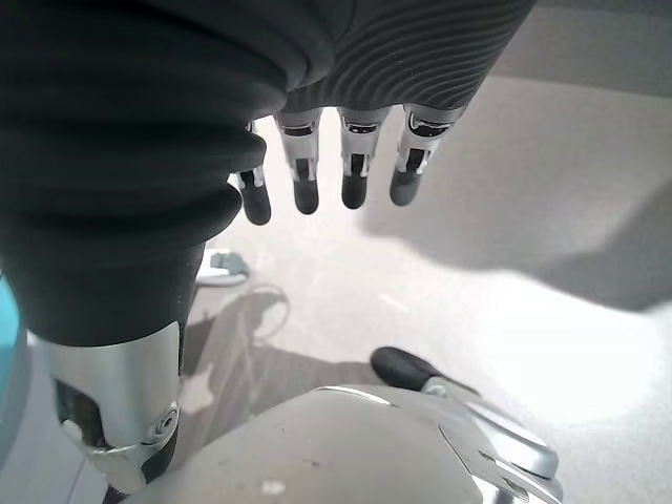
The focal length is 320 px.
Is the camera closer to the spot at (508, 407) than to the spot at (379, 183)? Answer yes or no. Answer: Yes
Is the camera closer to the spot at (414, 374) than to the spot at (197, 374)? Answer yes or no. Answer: Yes
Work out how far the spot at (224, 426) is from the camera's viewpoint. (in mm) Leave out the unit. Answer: 709
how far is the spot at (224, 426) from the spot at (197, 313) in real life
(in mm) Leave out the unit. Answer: 256
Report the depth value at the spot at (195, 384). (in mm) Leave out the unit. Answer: 738
